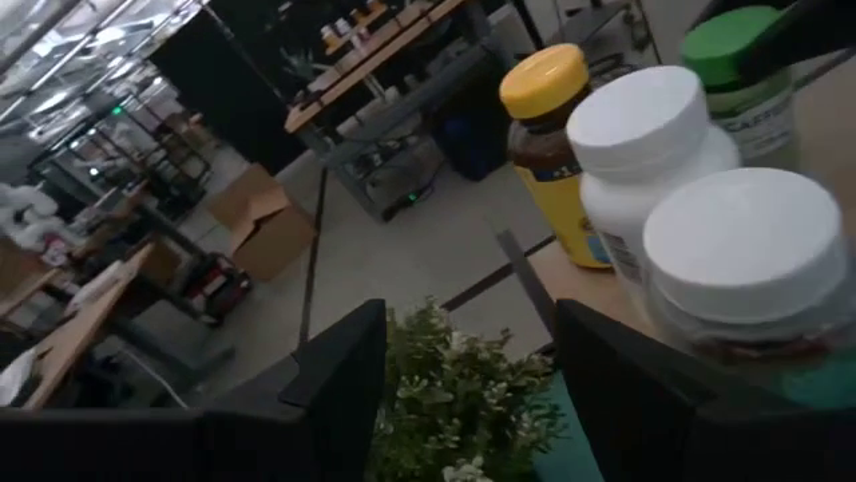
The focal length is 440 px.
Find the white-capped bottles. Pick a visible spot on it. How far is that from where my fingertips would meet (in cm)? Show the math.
Where the fingertips would meet: pixel (471, 321), depth ≈ 11.0 cm
White-capped bottles: pixel (748, 268), depth ≈ 11.7 cm
Ahead = object depth − fingertip depth = 11.7 − 11.0 = 0.7 cm
Right of the fingertips ≈ 7.6 cm
Down from the fingertips ≈ -1.3 cm
Distance = √(ahead² + right² + down²) = √(0.7² + 7.6² + (-1.3)²) = 7.7 cm
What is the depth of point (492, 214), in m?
2.15
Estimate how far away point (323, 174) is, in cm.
411.5
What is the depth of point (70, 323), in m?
2.33
